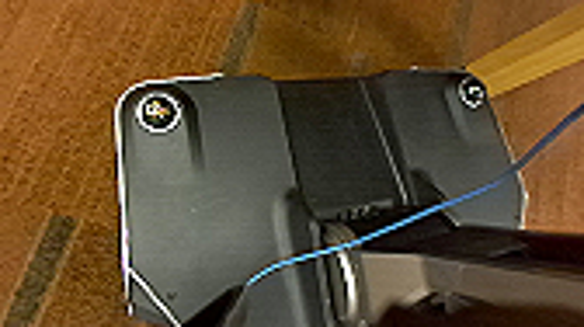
Along the viewing direction, how far away is pixel [262, 203]? -> 42 centimeters
Could you check which is nearer to the camera, pixel [366, 116] or pixel [578, 113]? -> pixel [578, 113]
Of the two, pixel [359, 109] and the wooden floor near [78, 106], which one is farther back? -> the wooden floor near [78, 106]
Camera-wise, pixel [477, 217] or pixel [252, 140], which is closer? -> pixel [252, 140]
Please report the distance between the lens and pixel [5, 206]. -> 60 centimeters
Based on this photo, what's the distance between pixel [578, 113] and the wooden floor near [78, 106]? -> 81 centimeters
